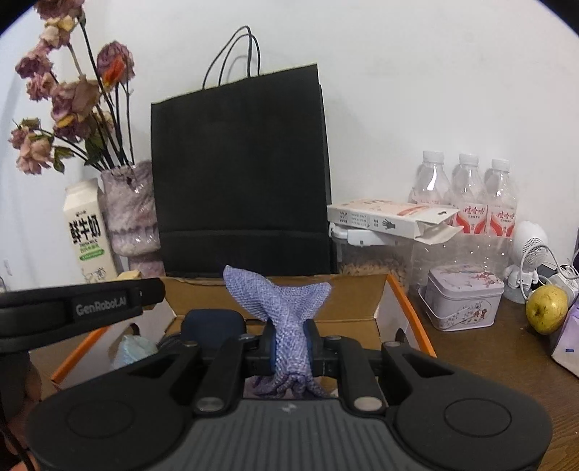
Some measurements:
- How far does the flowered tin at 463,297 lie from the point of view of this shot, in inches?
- Around 11.2 inches
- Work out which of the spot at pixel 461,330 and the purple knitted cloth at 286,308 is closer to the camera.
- The purple knitted cloth at 286,308
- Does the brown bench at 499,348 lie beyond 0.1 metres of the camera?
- Yes
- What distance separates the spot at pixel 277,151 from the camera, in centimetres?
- Around 29.4 centimetres
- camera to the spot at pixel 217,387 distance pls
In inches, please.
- Around 2.5 inches
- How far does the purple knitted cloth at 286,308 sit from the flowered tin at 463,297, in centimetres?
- Around 27.1 centimetres
